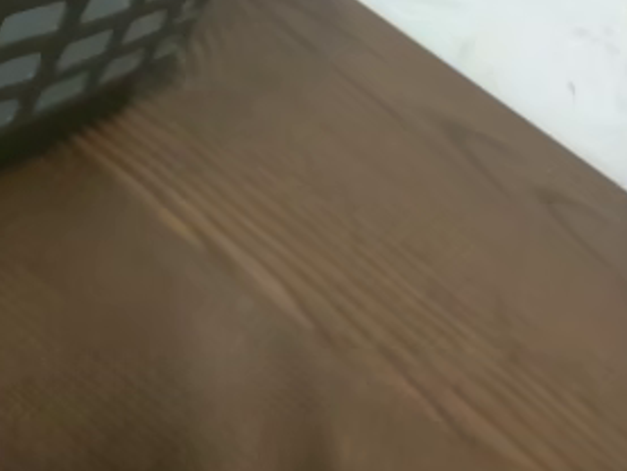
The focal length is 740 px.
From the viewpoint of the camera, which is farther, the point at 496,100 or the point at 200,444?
the point at 496,100

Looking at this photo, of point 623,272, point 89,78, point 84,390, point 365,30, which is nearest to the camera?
point 84,390

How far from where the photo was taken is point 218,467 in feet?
0.865

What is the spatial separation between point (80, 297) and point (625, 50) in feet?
1.480

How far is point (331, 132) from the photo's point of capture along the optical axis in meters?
0.445

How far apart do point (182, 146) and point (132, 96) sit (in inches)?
1.54

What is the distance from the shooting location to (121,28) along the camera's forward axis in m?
0.273

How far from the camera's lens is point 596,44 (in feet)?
1.812

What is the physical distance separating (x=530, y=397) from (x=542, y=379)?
0.017m

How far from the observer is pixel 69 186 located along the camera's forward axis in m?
0.316

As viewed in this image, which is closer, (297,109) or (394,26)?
(297,109)

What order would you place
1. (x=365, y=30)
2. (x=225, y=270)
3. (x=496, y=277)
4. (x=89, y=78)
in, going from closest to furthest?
(x=89, y=78) → (x=225, y=270) → (x=496, y=277) → (x=365, y=30)

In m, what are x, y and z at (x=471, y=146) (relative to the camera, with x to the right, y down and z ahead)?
(0.113, -0.064, 0.517)

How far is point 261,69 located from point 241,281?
0.585ft

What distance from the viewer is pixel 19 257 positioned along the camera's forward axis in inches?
11.09

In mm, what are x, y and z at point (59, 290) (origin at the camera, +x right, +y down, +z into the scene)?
(-95, 20, 281)

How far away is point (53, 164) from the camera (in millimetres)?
321

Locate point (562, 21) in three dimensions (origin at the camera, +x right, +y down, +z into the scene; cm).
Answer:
(19.3, -16.6, 55.3)

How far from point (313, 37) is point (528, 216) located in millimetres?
195

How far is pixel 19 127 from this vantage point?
10.91 inches

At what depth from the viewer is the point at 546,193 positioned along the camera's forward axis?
52.2 cm

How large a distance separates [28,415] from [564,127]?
482 mm
